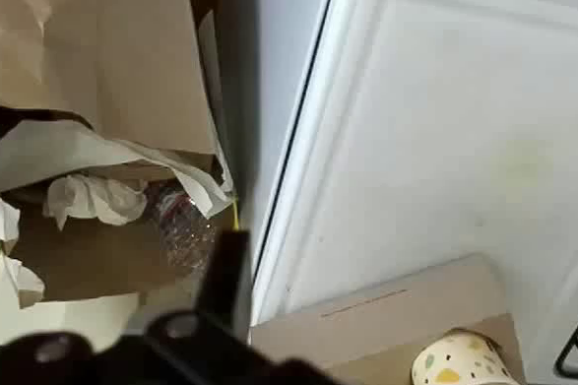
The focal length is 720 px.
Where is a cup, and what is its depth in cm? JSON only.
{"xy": [460, 367], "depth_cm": 55.8}
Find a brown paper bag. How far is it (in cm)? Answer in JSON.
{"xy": [84, 2], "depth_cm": 67.5}
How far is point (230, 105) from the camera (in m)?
0.872
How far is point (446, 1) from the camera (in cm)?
48.6
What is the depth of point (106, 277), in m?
0.827
